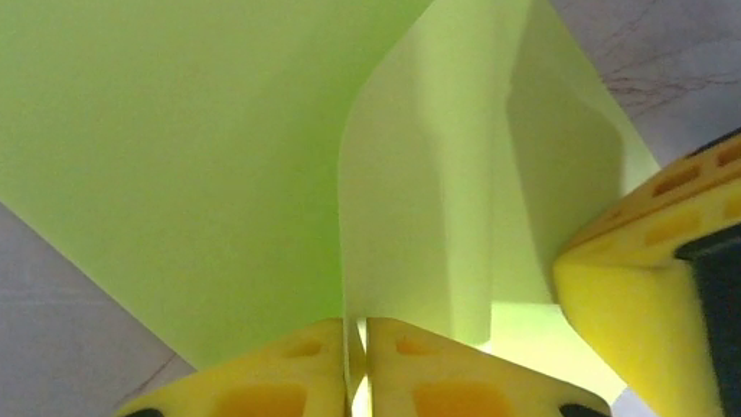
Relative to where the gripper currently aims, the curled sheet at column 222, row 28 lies two centimetres left and five centimetres up.
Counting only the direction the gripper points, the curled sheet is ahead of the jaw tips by two centimetres.
